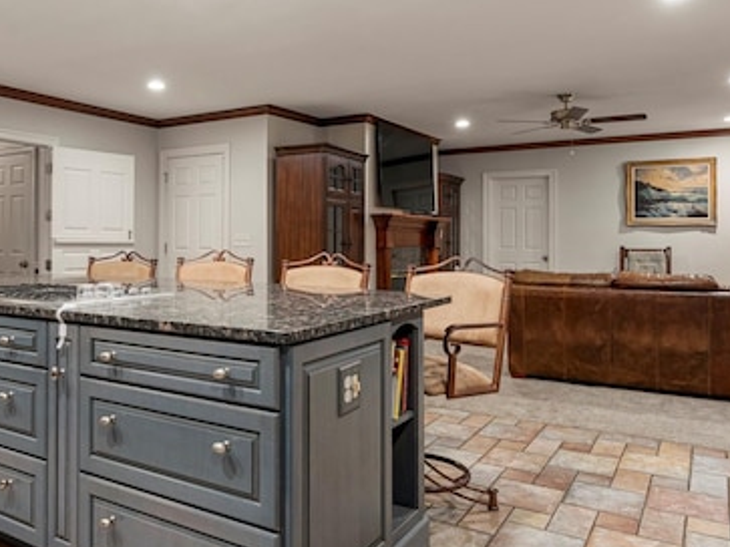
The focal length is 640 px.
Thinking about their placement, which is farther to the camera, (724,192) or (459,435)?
(724,192)

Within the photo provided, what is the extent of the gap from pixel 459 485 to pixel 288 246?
369 centimetres

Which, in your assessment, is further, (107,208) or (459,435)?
(107,208)

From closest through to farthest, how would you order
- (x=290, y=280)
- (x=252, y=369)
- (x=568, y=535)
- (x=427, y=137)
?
(x=252, y=369)
(x=568, y=535)
(x=290, y=280)
(x=427, y=137)

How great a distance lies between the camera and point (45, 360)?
1945 mm

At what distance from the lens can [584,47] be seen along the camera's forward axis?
14.1 feet

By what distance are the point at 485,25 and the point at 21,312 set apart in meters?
3.03

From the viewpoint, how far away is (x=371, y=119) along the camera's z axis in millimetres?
6596

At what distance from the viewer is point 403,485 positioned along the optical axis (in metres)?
2.34

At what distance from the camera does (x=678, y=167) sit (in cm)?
824

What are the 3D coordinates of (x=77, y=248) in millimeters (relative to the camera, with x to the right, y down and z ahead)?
(-2695, -234, 5719)

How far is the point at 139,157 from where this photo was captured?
6456mm

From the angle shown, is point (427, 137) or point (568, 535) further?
point (427, 137)

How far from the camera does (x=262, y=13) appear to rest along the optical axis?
3.46 meters

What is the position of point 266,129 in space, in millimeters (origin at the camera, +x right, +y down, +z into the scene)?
(-951, -1376, 5967)

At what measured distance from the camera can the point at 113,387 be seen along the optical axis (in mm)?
1793

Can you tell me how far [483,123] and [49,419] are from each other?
617 cm

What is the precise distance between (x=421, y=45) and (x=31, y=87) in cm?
328

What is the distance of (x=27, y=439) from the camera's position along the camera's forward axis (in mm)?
2006

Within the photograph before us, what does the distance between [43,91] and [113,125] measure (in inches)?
38.4

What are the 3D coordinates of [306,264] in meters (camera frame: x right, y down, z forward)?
(-0.34, -0.06, 3.59)

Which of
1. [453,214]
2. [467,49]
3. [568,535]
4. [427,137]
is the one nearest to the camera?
[568,535]

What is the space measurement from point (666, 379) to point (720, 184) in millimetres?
4377
